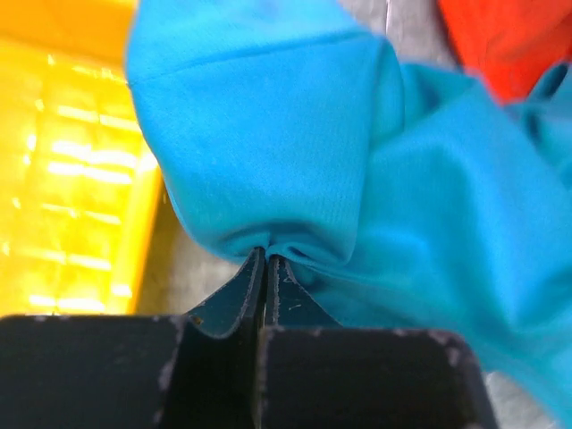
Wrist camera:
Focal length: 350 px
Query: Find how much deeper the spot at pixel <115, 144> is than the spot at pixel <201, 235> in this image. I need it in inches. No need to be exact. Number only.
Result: 2
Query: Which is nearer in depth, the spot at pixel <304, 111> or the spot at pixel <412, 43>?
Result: spot at pixel <304, 111>
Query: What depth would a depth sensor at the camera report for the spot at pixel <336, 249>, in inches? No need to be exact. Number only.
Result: 5
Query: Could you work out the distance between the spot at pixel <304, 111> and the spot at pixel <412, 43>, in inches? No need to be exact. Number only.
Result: 6
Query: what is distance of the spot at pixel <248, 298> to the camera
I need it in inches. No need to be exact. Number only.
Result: 4
